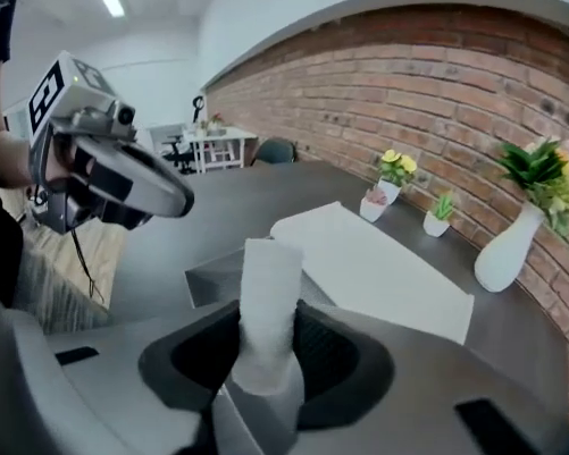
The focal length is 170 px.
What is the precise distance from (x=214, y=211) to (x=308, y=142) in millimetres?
696

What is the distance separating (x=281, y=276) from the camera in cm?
9.6

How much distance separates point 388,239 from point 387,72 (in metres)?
0.603

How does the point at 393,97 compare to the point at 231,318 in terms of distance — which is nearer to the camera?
the point at 231,318

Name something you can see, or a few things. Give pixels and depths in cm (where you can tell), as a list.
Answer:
- white vase [512,241]
- box [219,277]: 22.0 cm

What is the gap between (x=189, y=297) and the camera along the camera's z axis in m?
0.203

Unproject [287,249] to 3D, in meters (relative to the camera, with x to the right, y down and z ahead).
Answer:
(0.002, 0.012, 0.098)

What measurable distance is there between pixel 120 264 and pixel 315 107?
36.95 inches

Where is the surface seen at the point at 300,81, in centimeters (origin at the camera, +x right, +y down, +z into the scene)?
(10.0, -77.6, 73.7)

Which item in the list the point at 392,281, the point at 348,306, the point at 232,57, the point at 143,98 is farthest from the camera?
the point at 143,98

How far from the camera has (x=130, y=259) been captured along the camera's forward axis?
232 mm

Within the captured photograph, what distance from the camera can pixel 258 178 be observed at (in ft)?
1.762

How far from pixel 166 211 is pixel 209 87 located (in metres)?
3.277

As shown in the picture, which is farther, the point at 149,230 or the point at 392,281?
the point at 149,230

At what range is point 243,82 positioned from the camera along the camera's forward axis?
1231mm

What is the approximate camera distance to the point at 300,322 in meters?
0.093

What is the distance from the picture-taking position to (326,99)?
659mm

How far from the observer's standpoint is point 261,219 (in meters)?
0.365
